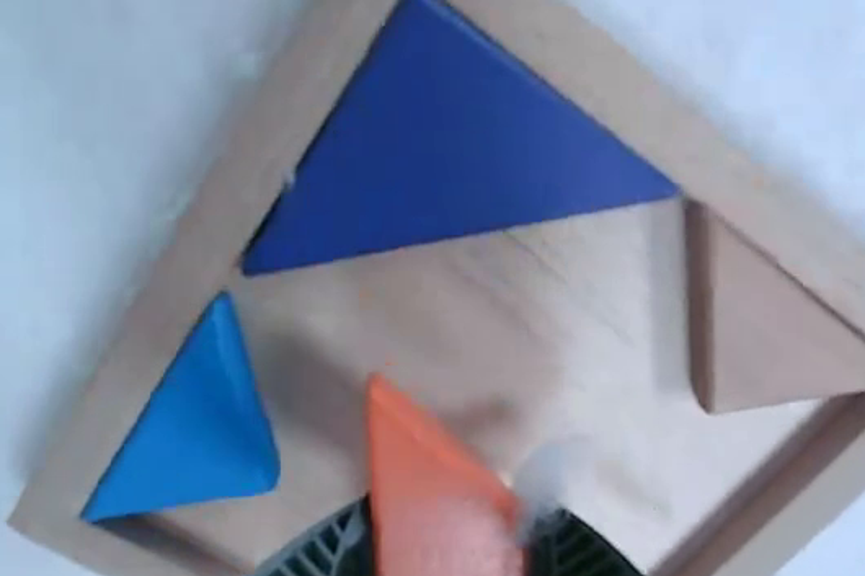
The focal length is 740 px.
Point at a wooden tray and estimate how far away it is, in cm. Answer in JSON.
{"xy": [195, 278], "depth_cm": 11.6}
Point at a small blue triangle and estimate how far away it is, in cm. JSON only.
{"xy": [195, 416], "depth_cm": 12.4}
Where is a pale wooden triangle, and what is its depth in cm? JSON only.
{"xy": [756, 319], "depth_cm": 12.4}
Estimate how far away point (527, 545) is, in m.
0.118
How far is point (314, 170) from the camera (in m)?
0.109
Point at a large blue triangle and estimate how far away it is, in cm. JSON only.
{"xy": [454, 147], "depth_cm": 10.9}
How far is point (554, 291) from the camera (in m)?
0.124
